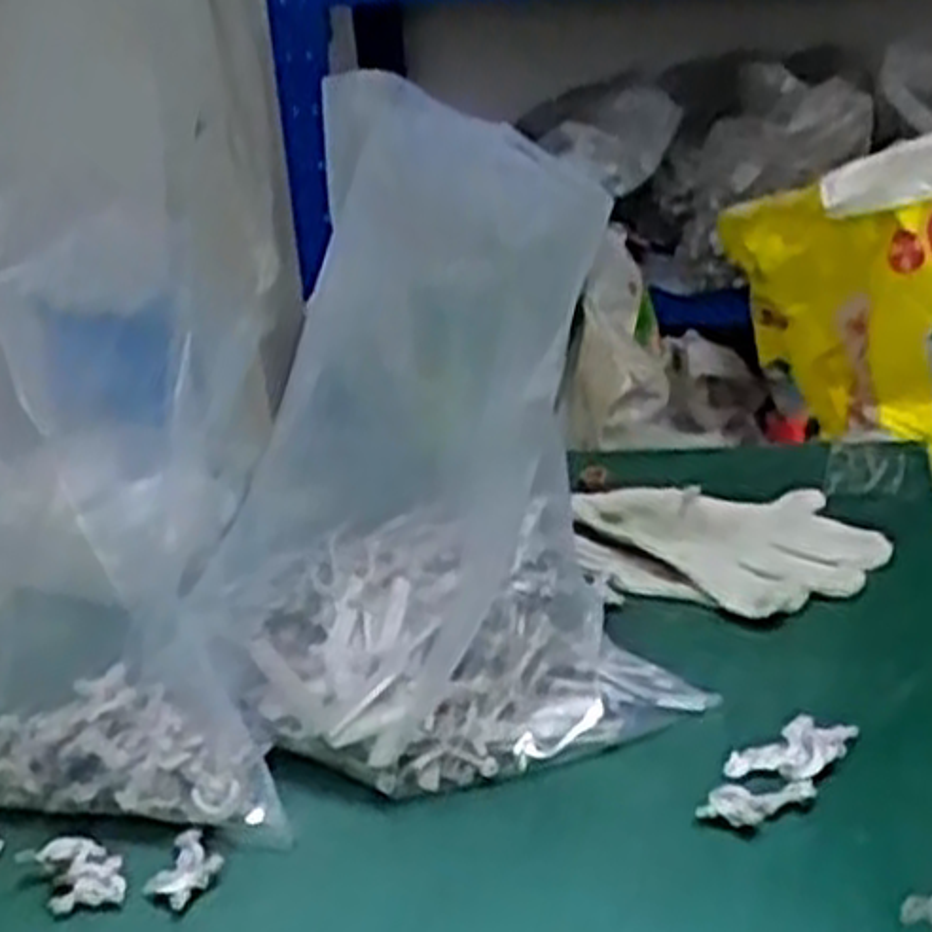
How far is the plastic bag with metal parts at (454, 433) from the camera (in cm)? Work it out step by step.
Edge pixels: (345, 72), (495, 779)
Physical size ≈ 33.2 cm
Size in pixels = √((495 - 345)² + (779 - 72)²) = 723 px
Focal length ≈ 1450 px
Depth = focal length × physical size / size in pixels = 1450 × 33.2 / 723 = 66.6 cm
